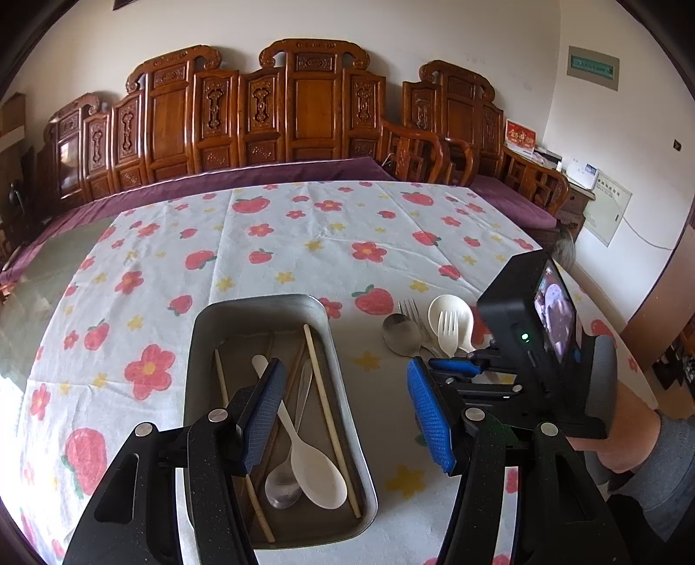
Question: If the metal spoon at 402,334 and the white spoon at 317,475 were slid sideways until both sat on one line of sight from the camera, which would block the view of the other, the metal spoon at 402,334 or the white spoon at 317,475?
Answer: The white spoon

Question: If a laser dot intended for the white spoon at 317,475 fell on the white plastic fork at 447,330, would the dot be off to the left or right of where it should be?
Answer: Right

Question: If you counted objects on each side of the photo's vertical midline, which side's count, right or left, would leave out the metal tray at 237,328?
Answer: Right

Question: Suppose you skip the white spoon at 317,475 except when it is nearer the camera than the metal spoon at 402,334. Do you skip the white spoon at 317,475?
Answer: No

